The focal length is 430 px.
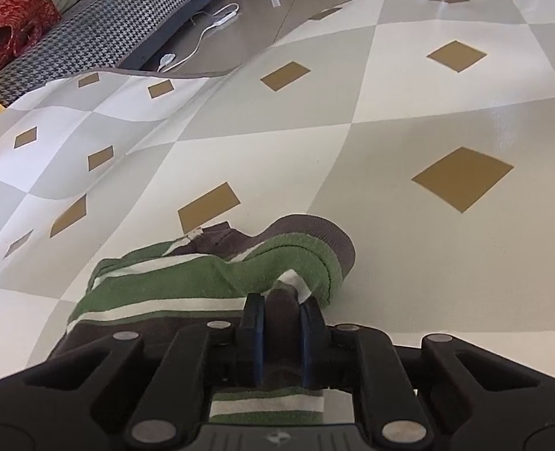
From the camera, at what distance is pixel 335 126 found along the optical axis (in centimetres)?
32.9

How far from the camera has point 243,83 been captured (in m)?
0.437

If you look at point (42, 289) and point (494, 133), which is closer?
point (494, 133)

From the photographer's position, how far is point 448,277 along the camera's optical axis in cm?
17.6

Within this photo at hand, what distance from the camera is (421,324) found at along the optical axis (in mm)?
168

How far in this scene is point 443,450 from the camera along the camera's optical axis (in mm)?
54

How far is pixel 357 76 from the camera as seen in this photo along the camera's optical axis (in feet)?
1.211

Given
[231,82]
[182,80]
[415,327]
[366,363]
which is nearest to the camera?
[366,363]

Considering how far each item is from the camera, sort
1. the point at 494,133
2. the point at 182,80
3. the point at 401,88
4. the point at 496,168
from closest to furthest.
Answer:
1. the point at 496,168
2. the point at 494,133
3. the point at 401,88
4. the point at 182,80

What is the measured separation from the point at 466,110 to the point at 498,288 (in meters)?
0.170

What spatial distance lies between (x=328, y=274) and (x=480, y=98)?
22.6cm

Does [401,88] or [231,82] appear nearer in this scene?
[401,88]

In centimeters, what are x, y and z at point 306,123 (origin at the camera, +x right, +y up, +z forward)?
(2.4, 8.4, 34.5)

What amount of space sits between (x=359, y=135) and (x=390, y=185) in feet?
0.286

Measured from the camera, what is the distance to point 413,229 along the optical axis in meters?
0.202

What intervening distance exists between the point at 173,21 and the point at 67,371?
1785mm

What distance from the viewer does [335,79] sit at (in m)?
0.379

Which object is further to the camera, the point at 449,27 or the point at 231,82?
the point at 231,82

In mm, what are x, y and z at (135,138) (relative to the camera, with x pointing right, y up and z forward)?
(-220, 134, 627)

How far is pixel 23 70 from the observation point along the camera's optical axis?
0.946 meters

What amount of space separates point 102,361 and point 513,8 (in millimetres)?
546

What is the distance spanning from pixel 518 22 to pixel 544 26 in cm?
3.2

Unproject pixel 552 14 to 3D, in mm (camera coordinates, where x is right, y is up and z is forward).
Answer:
(315, 236, 366)
